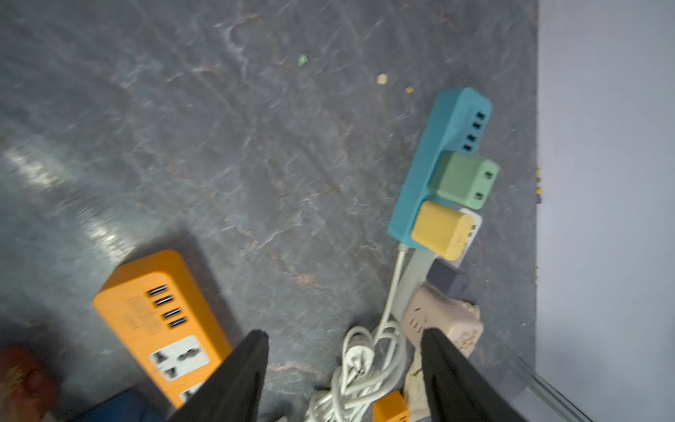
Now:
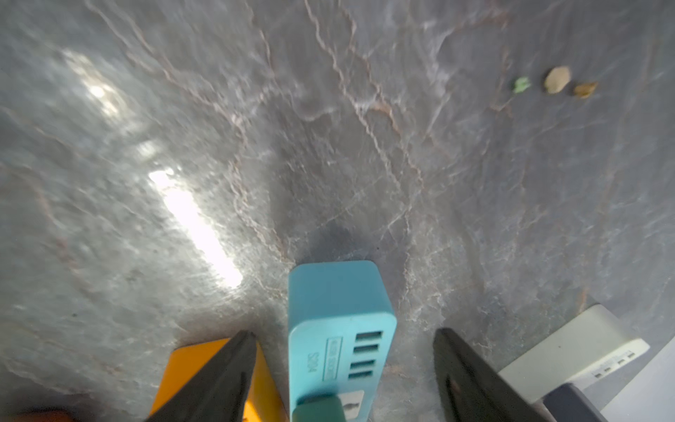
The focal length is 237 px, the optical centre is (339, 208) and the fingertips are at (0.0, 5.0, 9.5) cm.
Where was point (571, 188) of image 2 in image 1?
[358, 107]
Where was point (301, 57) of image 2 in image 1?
[154, 48]
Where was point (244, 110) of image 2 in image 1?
[129, 79]
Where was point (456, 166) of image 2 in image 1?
[272, 100]
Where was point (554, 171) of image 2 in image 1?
[339, 97]
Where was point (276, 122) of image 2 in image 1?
[150, 84]
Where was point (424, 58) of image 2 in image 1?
[223, 41]
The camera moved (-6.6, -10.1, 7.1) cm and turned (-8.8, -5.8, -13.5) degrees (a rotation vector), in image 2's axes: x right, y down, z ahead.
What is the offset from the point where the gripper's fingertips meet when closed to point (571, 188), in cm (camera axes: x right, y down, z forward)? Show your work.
In image 1: (358, 107)
Lens distortion: small
With the camera's turn undone = (358, 107) rotated by (8.8, 5.8, 13.5) degrees = (415, 70)
Shift in x = 415 - 571 = -156 px
Pixels from centre = 415 - 339 = 76 px
Depth = (focal length * move right - pixels from centre * move ahead) / shift = (237 * (-6.6) - 76 * 7.1) / (-156) = (-1564.2 - 539.6) / (-156) = -2103.8 / (-156) = 13.5 cm
Right of the camera: about 13.3 cm
Down from the camera: about -1.0 cm
Offset = (right, down, depth) - fingertips = (13.3, -1.0, 13.5) - (0.0, 5.0, 9.5) = (13.3, -6.0, 4.0) cm
Between the fingers? no
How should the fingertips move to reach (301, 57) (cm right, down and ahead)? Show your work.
In image 1: (154, 48)
Lens distortion: small, but non-square pixels can throw off triangulation
Estimated depth: about 7.8 cm
Right of the camera: about -1.2 cm
Down from the camera: about -4.6 cm
Offset = (right, down, depth) - fingertips = (-1.2, -4.6, 7.8) - (0.0, 5.0, 9.5) = (-1.2, -9.6, -1.7) cm
Between the fingers? no
